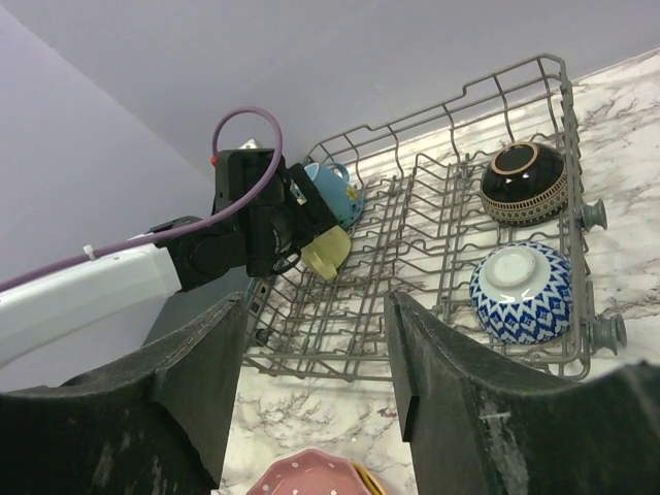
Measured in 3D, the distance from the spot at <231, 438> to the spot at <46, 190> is 22.6 inches.
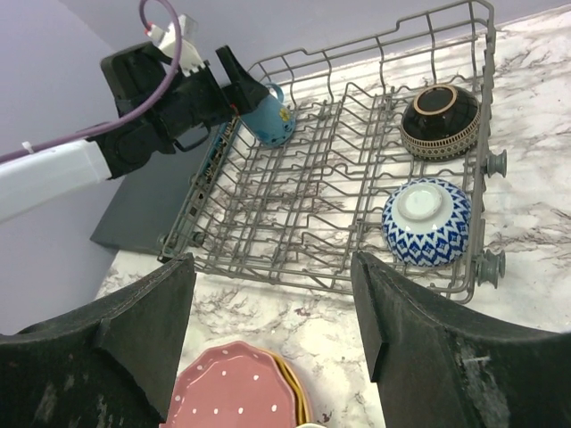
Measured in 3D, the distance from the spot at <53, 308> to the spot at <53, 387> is 33.3 inches.
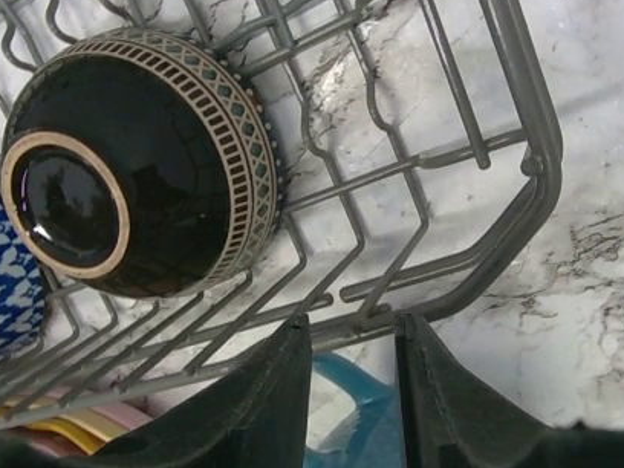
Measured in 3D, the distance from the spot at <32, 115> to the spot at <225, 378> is 6.1 inches.
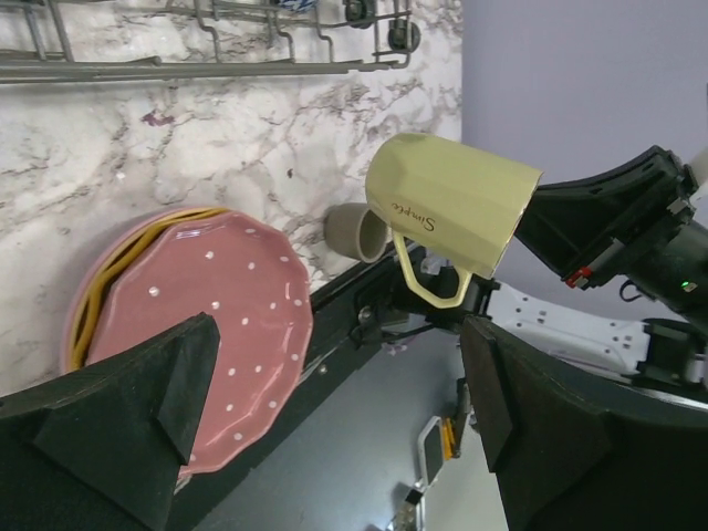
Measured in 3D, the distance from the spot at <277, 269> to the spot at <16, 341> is 7.3 inches.
